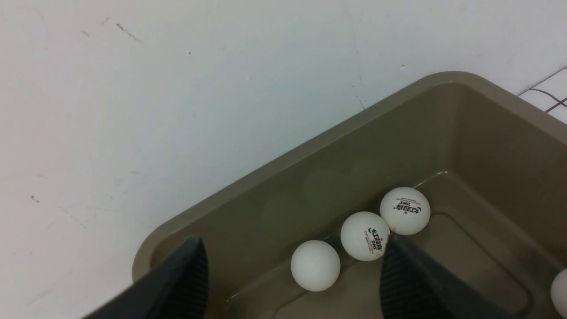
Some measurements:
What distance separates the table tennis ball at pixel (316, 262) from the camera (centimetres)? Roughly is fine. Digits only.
30
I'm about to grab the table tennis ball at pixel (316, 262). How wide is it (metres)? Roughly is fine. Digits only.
0.04
